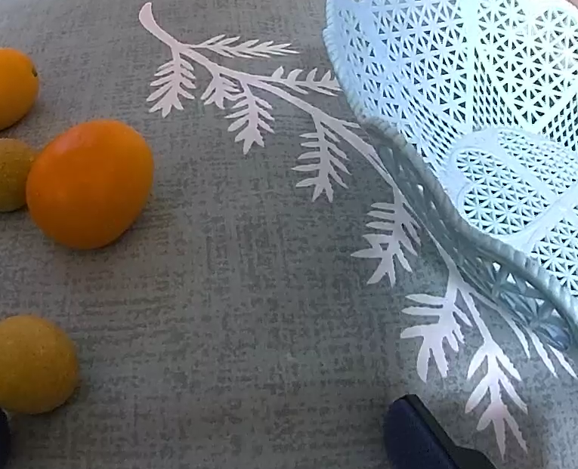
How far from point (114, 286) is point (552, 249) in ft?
0.505

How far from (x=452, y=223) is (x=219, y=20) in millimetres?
200

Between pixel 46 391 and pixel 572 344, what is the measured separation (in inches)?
4.64

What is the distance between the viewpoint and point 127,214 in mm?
128

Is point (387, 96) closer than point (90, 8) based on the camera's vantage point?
Yes

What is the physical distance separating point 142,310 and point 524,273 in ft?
0.319

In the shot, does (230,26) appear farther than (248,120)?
Yes

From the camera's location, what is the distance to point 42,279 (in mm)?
126

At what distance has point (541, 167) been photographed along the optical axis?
186 mm

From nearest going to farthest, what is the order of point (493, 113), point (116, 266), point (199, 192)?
point (116, 266) → point (199, 192) → point (493, 113)

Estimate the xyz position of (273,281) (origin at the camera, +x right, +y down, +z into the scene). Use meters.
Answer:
(-0.005, 0.014, 0.135)

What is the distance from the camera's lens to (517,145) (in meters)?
0.195

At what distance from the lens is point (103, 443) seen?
0.098 meters

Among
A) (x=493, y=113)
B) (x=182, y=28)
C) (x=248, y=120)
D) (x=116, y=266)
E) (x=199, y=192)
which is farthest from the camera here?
(x=182, y=28)

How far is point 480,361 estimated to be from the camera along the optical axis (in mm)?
124

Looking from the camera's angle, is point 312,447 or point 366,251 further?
point 366,251

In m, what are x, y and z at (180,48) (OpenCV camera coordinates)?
(-0.050, -0.093, 0.214)

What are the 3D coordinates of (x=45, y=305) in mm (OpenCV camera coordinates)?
(-70, 20, 120)

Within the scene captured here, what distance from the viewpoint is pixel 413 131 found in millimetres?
177

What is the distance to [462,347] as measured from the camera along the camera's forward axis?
127 millimetres

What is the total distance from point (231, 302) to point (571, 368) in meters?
0.111

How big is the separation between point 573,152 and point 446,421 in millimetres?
162

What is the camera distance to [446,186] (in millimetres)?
171
